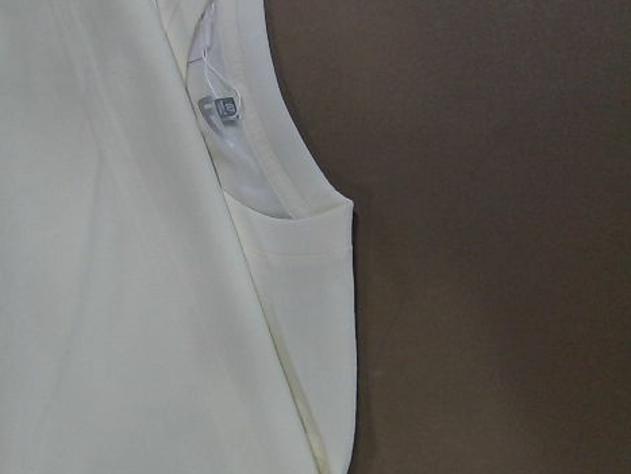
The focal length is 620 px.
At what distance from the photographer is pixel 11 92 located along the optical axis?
0.43 meters

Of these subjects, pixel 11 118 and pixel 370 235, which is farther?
pixel 11 118

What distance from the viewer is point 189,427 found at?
1.138 ft

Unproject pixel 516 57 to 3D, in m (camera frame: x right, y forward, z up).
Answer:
(0.093, 0.297, 0.083)

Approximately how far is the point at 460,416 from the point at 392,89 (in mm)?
163

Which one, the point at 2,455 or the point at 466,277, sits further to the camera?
the point at 2,455

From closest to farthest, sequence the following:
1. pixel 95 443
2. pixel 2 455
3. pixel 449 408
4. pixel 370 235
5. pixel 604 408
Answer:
pixel 604 408
pixel 449 408
pixel 370 235
pixel 95 443
pixel 2 455

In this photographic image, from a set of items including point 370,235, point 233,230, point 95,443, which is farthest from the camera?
point 95,443

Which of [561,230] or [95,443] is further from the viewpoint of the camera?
[95,443]

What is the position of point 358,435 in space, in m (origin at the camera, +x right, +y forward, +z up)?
(0.022, 0.310, -0.099)

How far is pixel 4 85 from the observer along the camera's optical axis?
0.43m

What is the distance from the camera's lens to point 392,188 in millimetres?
315

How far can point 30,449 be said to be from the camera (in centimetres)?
39.5

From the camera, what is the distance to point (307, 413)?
31.9cm

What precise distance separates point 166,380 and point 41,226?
0.466 ft

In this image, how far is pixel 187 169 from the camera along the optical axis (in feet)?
1.19

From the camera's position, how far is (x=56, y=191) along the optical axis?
406mm

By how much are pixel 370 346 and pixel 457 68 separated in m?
0.14

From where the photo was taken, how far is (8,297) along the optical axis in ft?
1.36

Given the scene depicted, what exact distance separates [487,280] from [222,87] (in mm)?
183

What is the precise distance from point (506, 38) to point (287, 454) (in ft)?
0.76

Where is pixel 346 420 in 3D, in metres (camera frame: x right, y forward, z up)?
(0.015, 0.310, -0.092)

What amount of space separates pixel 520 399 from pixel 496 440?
0.073ft
